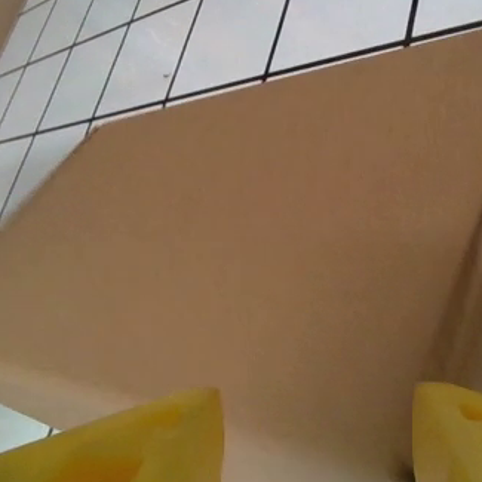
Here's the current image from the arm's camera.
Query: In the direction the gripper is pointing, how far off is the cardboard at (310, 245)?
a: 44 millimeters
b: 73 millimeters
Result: b
